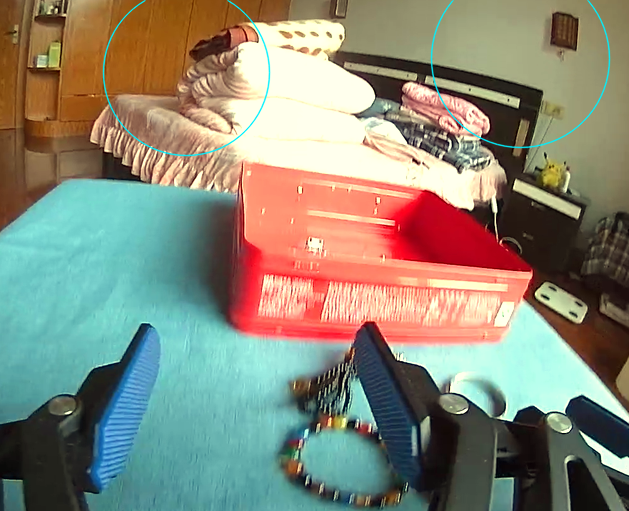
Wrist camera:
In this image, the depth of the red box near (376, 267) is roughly 0.251 m.
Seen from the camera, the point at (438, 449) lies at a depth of 0.070 m.
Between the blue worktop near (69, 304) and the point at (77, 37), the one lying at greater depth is the point at (77, 37).
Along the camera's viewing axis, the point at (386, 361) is 0.096 m out.
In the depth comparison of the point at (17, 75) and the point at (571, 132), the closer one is the point at (571, 132).
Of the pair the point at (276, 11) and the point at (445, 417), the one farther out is the point at (276, 11).
